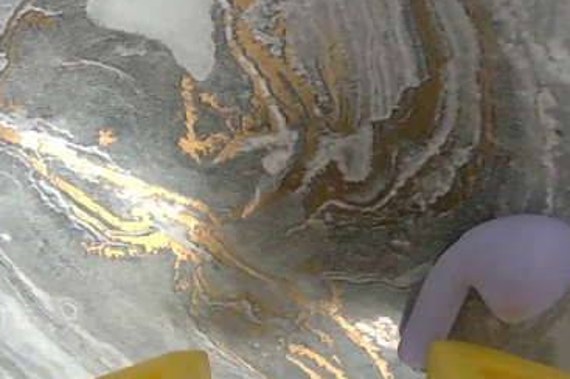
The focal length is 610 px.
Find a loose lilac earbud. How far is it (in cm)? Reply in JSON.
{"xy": [505, 271], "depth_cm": 8.7}
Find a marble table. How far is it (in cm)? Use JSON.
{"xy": [126, 3], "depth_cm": 9.1}
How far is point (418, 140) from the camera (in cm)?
8.9
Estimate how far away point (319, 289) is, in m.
0.099
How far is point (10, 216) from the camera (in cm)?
10.5
